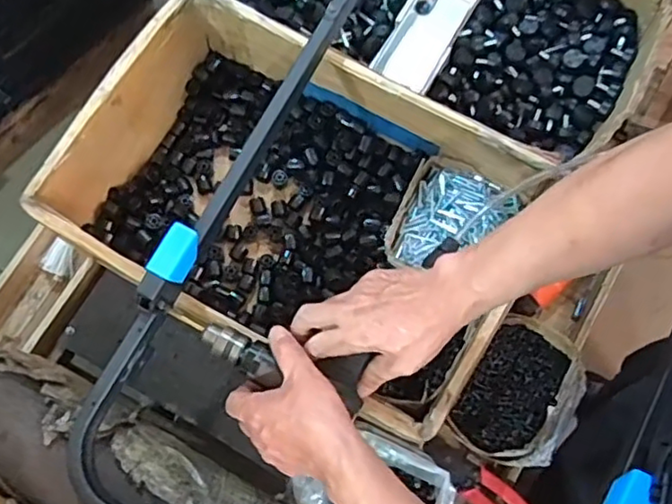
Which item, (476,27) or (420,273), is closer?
(420,273)

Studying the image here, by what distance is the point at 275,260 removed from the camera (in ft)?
2.78

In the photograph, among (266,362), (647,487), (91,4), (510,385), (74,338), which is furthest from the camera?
(91,4)

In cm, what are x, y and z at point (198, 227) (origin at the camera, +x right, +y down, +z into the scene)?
(-18.4, -3.2, 86.0)

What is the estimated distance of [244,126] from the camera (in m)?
0.89

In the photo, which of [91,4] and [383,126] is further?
[91,4]

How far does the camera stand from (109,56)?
5.698 feet

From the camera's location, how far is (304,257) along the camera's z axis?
2.747ft

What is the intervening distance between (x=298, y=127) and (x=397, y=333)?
393 mm

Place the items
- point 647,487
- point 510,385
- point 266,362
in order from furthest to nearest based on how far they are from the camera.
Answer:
point 510,385, point 266,362, point 647,487

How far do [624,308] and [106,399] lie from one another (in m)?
1.28

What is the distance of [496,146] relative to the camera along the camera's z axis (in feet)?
2.34

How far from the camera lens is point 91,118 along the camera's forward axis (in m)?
0.75

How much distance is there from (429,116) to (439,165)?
0.09 m

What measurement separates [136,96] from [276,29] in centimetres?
19.1

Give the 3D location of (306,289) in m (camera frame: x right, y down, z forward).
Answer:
(-0.038, 0.049, 0.815)

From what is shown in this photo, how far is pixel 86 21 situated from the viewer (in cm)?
163.8

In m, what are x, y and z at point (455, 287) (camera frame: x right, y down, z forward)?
(0.105, 0.031, 0.552)

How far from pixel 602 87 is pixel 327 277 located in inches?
17.45

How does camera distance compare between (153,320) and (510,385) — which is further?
(510,385)

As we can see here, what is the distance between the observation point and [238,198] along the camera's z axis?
87.3 centimetres

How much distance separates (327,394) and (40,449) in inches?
11.64

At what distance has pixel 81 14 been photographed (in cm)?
161.5
